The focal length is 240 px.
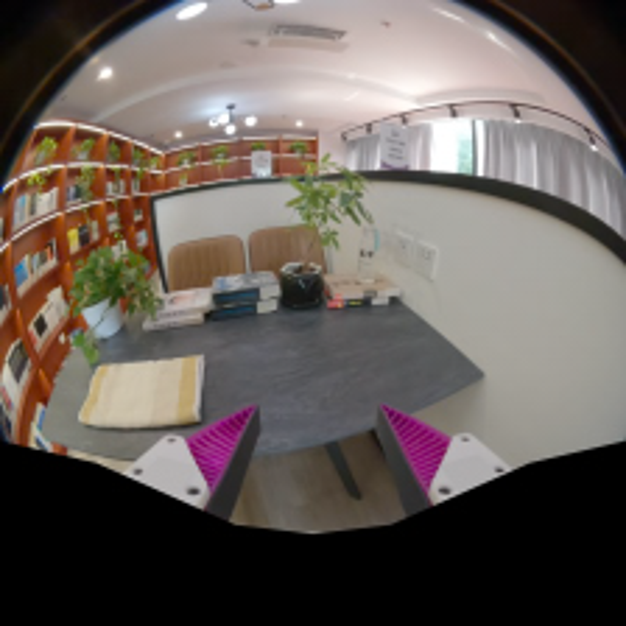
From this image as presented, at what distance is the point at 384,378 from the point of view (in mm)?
496

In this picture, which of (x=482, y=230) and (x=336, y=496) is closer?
(x=482, y=230)

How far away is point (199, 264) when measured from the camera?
1.11 meters

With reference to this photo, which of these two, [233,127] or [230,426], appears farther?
[233,127]

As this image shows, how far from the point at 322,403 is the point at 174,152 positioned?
5.31m

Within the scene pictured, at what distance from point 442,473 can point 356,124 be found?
15.354ft

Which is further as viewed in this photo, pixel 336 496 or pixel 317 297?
pixel 336 496

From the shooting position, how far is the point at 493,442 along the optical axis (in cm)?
42.1

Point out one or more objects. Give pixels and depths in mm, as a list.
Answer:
- grey table [322,364]: 538 mm
- pale yellow towel [141,389]: 415 mm
- table leg [347,476]: 836 mm
- white partition wall [518,280]: 364 mm

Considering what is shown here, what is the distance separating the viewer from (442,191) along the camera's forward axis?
52.2 cm

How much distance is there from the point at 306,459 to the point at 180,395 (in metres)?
0.84

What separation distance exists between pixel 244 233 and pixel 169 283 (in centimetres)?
74.9

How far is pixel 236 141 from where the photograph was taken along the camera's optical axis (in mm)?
3773

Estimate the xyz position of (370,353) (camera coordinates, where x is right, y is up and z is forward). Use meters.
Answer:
(0.137, -0.099, 0.573)

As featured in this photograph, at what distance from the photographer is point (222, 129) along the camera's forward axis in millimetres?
3330

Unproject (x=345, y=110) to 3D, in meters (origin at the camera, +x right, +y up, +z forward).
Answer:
(0.461, 2.939, 2.608)

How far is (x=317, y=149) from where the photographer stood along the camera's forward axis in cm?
415.3

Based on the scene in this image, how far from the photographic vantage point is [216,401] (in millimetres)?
436
